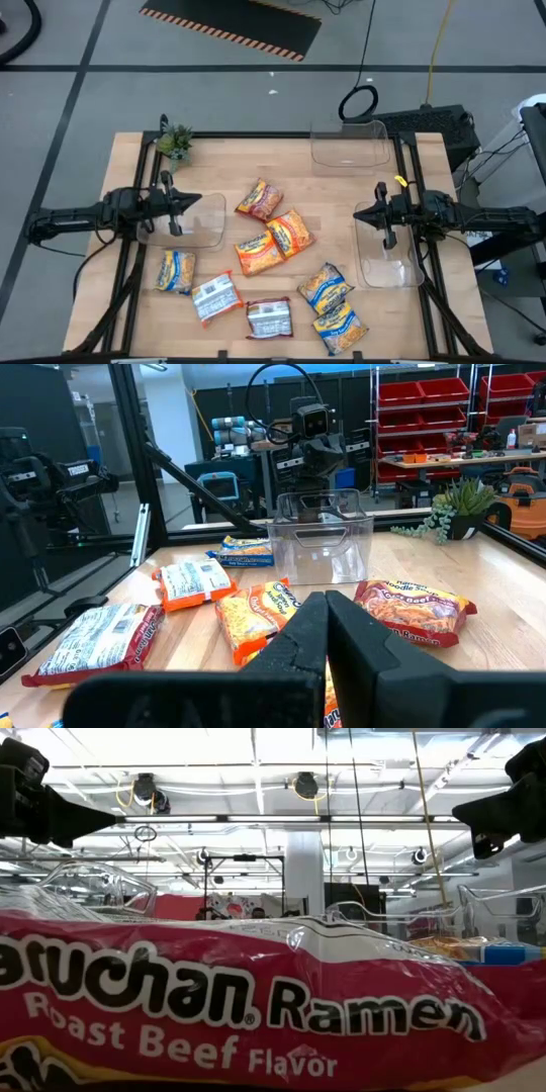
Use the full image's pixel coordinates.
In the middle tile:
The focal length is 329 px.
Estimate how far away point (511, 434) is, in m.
3.061
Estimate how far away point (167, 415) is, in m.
4.507
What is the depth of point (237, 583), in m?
0.556
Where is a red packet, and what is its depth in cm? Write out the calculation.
Pixel: (409, 607)
Endpoints: (355, 596), (462, 626)
Size in the image = √((462 − 355)² + (626 − 596)²) = 111 px
Physical size ≈ 12.1 cm
Depth = focal length × physical size / size in the image = 329 × 12.1 / 111 = 35.9 cm
